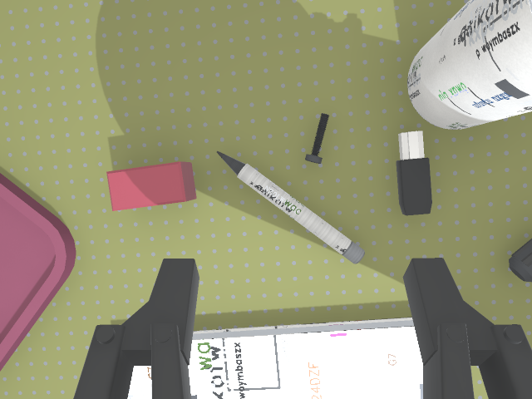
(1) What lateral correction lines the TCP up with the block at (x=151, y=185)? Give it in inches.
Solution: Left 2.9 inches.
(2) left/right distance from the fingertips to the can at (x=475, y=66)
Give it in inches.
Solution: Right 2.5 inches.
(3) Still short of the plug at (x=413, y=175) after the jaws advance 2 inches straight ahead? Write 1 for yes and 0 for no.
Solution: 1
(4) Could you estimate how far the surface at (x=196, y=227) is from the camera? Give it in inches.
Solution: Roughly 10.0 inches.
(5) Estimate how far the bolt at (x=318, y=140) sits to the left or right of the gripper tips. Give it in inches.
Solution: Right 0.7 inches.
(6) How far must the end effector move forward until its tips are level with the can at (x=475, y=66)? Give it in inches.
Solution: Roughly 2.6 inches.
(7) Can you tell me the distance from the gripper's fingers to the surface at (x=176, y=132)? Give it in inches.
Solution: Roughly 5.9 inches.
